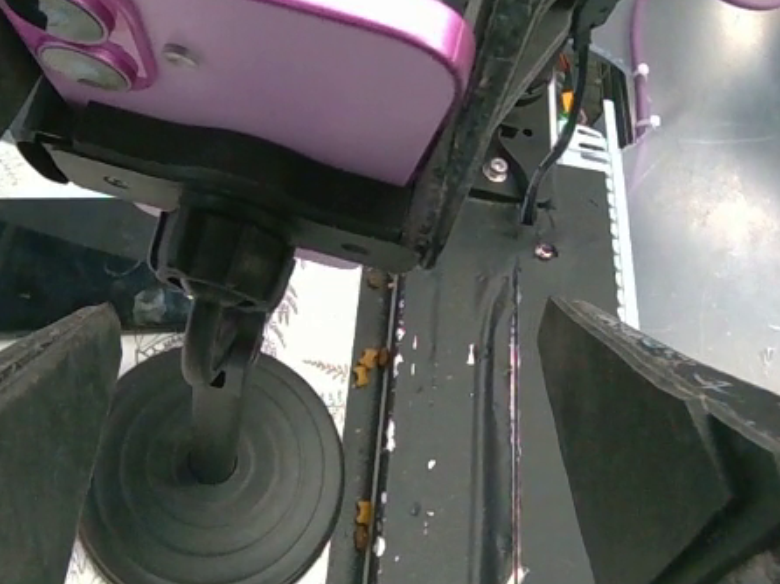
Of the purple phone and the phone stand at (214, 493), which do my fingertips lie closer to?

The purple phone

